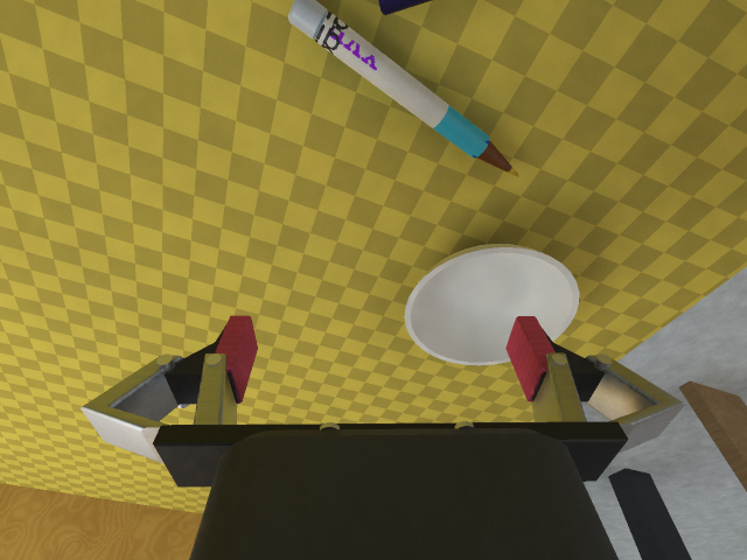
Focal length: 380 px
Say how far the tool tip is from the pen.
A) 92 mm
B) 190 mm
A
How much do the fingers need to go left or right to get in line with the bowl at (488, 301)?
A) 62 mm to the left
B) 62 mm to the right
B
Ignoring left-right and up-down, how far ahead of the fingers along the gripper's axis is the bowl?
A) 32 mm
B) 57 mm
C) 102 mm
D) 18 mm
B
Camera view: pixel (545, 298) left or right of the gripper?
A) right
B) left
A
